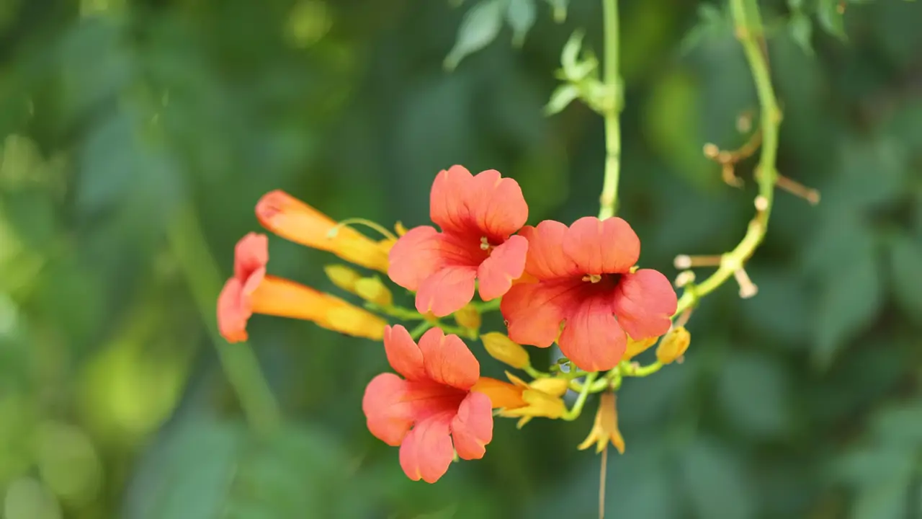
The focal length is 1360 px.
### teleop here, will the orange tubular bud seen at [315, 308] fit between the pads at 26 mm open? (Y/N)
Y.

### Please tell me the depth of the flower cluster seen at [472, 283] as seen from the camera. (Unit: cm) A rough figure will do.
44 cm.

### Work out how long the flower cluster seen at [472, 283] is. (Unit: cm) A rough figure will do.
My estimate is 15 cm.

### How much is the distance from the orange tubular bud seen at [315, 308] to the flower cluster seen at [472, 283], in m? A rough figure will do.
Straight line: 0.12 m.

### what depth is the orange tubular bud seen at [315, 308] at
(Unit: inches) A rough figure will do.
21 in.

